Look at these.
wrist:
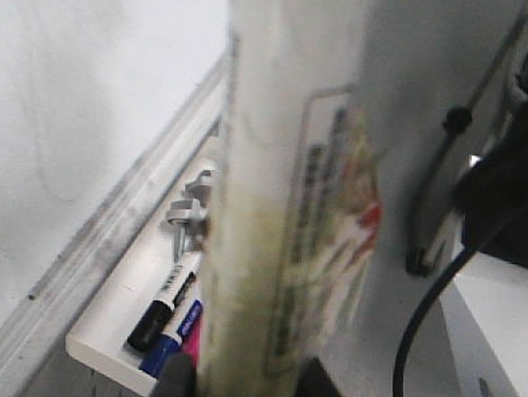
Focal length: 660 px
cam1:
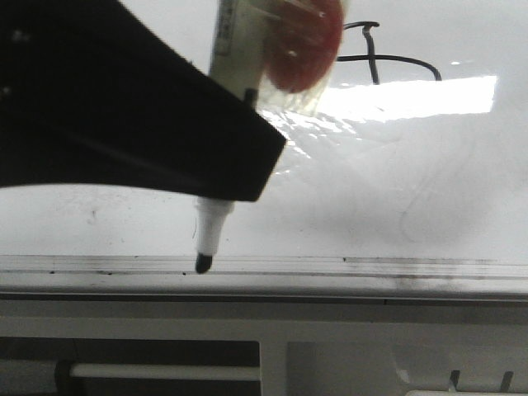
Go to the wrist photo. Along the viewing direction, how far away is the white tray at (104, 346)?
Measured from the camera, the white tray at (104, 346) is 0.404 m away.
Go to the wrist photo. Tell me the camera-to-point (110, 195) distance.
The camera sees point (110, 195) at a depth of 0.269 m.
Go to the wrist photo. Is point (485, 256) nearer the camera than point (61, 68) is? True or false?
False.
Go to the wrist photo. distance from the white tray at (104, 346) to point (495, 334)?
A string stretched from the white tray at (104, 346) to point (495, 334) would measure 0.241 m.
